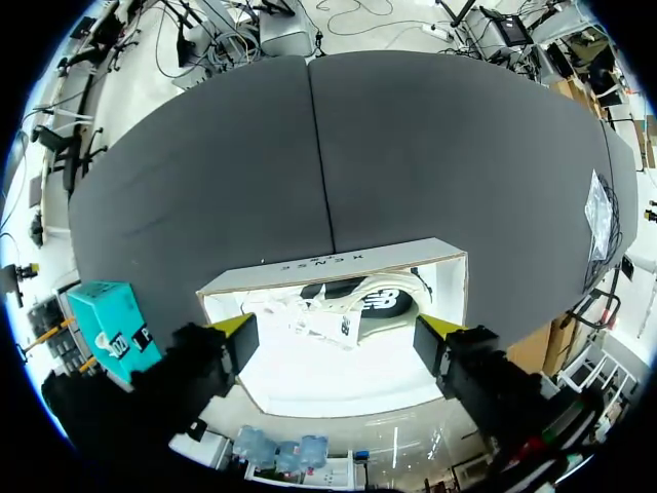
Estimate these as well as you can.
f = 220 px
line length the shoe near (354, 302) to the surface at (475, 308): 29 centimeters
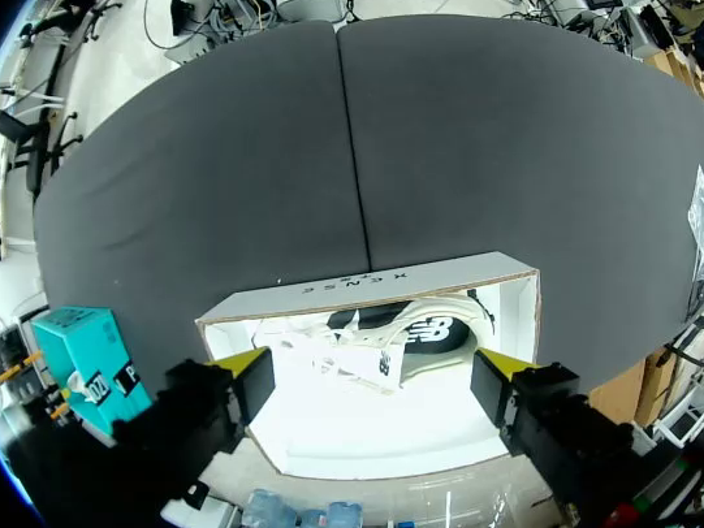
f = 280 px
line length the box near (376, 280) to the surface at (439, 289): 8 centimeters
